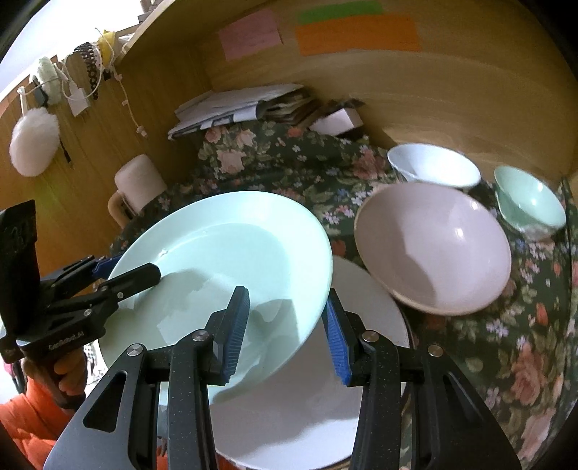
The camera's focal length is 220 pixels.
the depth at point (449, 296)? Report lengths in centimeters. 16.2cm
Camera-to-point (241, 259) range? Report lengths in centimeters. 15.5cm
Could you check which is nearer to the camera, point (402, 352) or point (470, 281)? point (402, 352)
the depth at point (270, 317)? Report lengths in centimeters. 12.1cm
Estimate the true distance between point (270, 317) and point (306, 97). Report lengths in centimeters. 38.8cm
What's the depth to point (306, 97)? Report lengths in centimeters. 35.2cm
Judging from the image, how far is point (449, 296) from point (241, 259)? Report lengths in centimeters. 18.9cm
